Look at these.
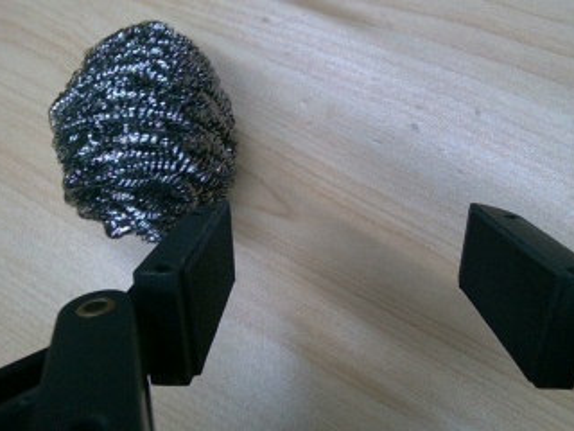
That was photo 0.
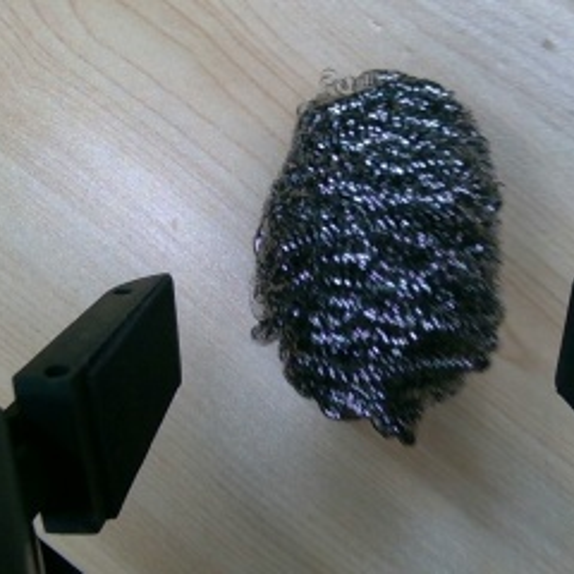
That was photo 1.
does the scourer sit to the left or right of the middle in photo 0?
Left
